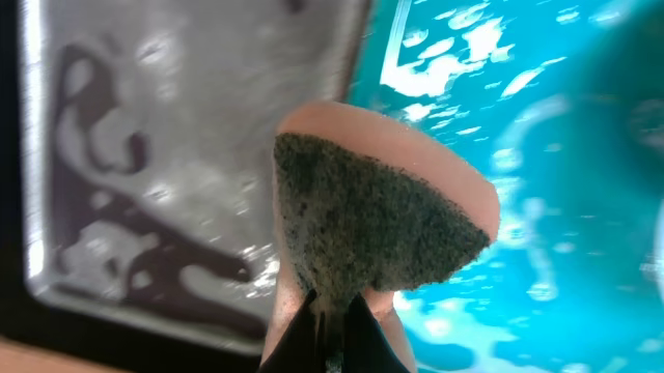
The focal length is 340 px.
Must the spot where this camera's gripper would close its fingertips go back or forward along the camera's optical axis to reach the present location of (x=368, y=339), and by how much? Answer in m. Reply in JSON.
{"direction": "back", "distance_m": 0.030}

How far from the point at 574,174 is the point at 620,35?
0.235 feet

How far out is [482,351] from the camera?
22.6 centimetres

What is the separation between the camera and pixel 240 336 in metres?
0.232

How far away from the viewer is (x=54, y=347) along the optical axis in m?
0.211

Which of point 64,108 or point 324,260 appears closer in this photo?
point 324,260

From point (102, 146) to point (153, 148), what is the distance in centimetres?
3.2

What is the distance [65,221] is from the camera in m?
0.215

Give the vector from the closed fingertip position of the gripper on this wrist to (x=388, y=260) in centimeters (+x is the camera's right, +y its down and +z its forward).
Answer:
(1.7, -1.3, 0.2)

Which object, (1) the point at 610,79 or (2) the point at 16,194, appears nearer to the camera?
(1) the point at 610,79

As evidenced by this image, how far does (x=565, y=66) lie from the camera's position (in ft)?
0.561

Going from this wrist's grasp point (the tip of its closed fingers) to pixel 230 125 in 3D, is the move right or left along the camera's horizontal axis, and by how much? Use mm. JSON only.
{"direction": "left", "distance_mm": 57}

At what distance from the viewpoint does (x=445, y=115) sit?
7.19 inches

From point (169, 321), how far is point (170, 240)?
0.205 feet

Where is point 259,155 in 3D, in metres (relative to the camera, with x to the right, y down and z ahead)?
(-0.043, -0.019, 0.195)

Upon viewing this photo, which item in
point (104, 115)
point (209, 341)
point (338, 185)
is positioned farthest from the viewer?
point (209, 341)

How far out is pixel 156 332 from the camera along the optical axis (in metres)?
0.233

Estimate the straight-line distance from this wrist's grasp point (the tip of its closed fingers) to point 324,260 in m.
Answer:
0.014

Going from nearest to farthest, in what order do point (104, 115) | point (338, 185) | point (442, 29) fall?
point (338, 185) → point (442, 29) → point (104, 115)

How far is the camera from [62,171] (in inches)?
8.09

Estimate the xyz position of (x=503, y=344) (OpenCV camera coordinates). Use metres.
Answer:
(0.113, 0.105, 0.223)

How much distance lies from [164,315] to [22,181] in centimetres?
12.1

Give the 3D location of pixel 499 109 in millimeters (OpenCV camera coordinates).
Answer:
(89, -42, 180)

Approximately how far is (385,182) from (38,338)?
0.254 metres

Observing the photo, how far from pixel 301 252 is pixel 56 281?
0.227m

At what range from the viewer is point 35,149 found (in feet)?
0.659

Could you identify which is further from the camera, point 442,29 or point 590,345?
point 590,345
